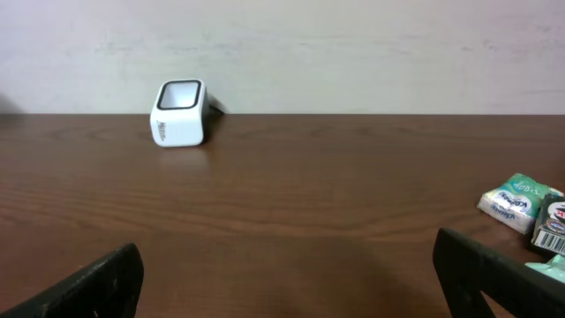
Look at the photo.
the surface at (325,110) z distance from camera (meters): 0.587
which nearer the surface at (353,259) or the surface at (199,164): surface at (353,259)
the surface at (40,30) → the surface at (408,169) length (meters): 0.733
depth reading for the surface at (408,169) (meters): 0.424
